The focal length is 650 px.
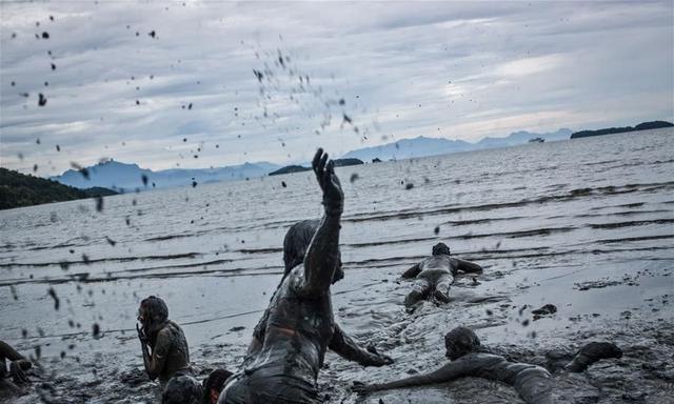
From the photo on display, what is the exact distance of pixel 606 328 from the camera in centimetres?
855

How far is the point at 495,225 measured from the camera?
23.2 metres

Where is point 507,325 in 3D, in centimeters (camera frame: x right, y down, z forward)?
(246, 179, 948)

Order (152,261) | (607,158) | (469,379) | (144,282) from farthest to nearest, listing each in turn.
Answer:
(607,158) > (152,261) > (144,282) > (469,379)

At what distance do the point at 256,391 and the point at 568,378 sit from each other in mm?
4069

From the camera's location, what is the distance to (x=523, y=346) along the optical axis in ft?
26.9

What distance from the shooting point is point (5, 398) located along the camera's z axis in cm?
858

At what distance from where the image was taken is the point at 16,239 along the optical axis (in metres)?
52.5

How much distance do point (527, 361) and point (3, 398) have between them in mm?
6687

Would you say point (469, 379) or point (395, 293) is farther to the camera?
point (395, 293)

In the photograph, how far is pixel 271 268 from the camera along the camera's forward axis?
19562 millimetres

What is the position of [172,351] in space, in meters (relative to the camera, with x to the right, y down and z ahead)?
(-1.75, 1.59, 6.94)

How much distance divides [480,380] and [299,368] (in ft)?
11.2

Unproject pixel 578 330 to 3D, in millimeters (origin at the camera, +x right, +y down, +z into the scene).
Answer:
(3195, 1706, 8656)

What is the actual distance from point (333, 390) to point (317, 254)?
4.01m

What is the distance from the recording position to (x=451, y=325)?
995 centimetres

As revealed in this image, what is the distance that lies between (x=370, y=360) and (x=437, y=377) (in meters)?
2.13

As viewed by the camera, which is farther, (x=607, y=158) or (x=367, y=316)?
(x=607, y=158)

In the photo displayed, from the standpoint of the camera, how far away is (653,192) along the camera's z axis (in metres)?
26.1

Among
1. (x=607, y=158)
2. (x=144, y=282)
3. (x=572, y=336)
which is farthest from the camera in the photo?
(x=607, y=158)

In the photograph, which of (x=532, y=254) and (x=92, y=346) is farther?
(x=532, y=254)

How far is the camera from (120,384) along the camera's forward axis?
347 inches

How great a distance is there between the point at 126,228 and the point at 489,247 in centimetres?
4055
